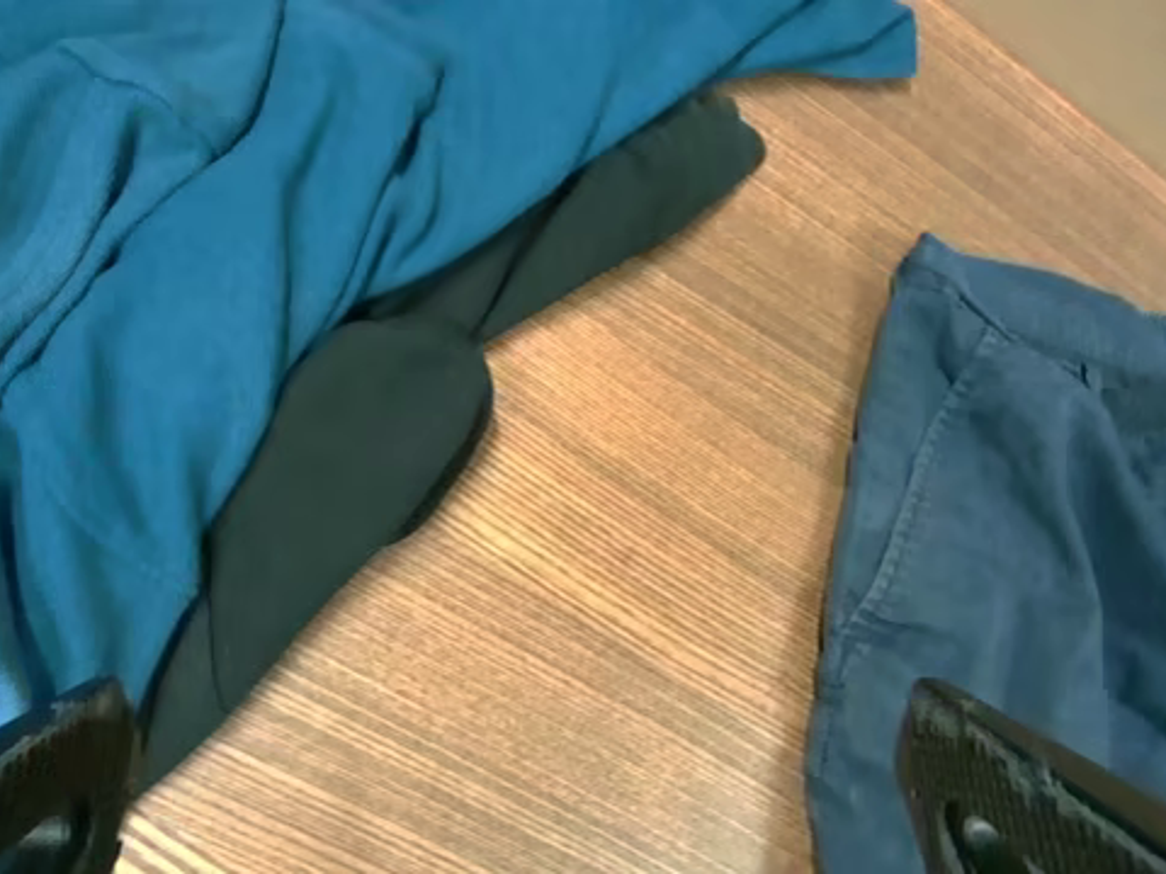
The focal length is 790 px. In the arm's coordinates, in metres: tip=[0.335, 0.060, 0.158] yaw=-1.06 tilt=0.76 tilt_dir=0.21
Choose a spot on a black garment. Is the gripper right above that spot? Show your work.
Black garment: pixel (385, 399)
Going straight down, the gripper lands at: (371, 675)
Offset right in the picture ≈ -0.005 m
Offset up in the picture ≈ 0.082 m
Picture right, in the arm's axes = (cos(yaw), sin(yaw)) = (cos(-1.06), sin(-1.06)) = (0.489, -0.872)
Picture up, in the arm's axes = (-sin(yaw), cos(yaw)) = (0.872, 0.489)
Move = offset right × picture right + offset up × picture up = -0.005 × (0.489, -0.872) + 0.082 × (0.872, 0.489) = (0.069, 0.044) m
Target = tip + move = (0.335, 0.060) + (0.069, 0.044) = (0.404, 0.104) m
Length of the move = √(0.069² + 0.044²) = 0.082 m
Lined up (within 0.02 m)? 0.082 ≥ 0.02, so no
